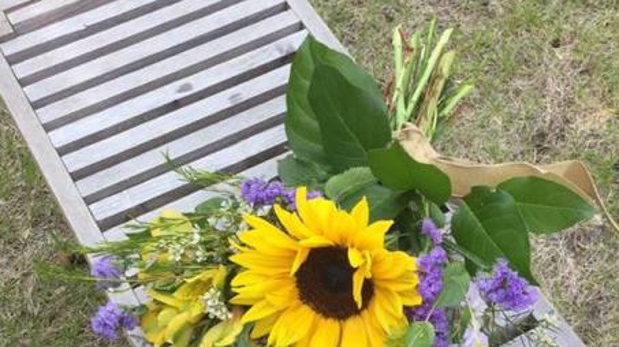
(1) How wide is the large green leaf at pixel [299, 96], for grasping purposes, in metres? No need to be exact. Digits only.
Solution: 0.09
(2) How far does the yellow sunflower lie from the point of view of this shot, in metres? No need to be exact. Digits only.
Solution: 1.07
